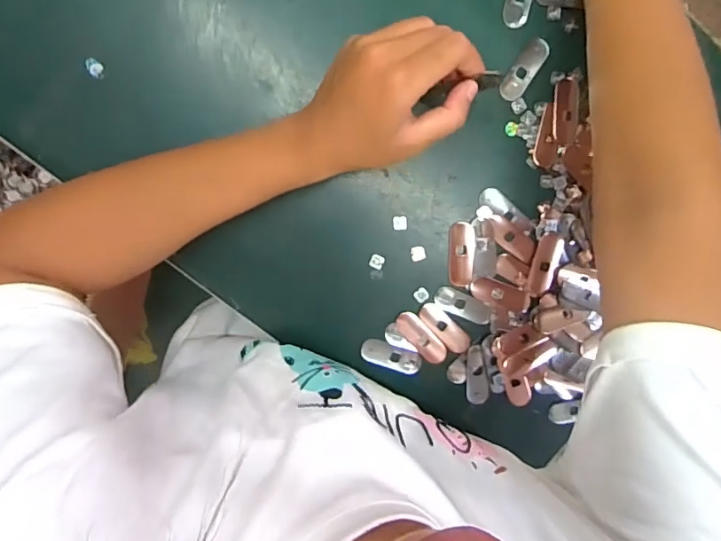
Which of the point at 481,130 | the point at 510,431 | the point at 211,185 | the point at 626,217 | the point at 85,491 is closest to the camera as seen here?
the point at 85,491

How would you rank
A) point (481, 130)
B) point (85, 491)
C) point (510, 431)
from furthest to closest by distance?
point (510, 431)
point (481, 130)
point (85, 491)

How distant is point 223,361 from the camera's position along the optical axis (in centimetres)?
40.6

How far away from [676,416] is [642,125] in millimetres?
153

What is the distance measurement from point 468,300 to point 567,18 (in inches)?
8.92

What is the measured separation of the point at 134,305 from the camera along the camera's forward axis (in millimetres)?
932

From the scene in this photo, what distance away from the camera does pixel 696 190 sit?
0.248m

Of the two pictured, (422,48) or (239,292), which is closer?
(422,48)

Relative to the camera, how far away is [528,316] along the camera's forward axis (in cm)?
40.8

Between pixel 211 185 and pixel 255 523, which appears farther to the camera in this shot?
pixel 211 185

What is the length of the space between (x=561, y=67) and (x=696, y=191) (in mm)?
173

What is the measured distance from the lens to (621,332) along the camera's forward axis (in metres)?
0.264

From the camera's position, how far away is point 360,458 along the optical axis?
0.900ft

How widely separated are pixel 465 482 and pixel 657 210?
187 millimetres

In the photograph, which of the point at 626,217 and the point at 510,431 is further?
the point at 510,431

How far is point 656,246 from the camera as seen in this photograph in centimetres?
26.2

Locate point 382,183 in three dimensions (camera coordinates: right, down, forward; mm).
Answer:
(18, -66, 383)

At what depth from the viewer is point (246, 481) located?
0.816 ft

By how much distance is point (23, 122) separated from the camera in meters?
0.365

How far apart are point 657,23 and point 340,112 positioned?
0.636 feet

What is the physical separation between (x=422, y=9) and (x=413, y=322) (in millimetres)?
239

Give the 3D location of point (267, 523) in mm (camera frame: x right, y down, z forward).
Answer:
(-42, 115, 233)

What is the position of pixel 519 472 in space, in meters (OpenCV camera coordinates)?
(0.105, 0.132, 0.329)
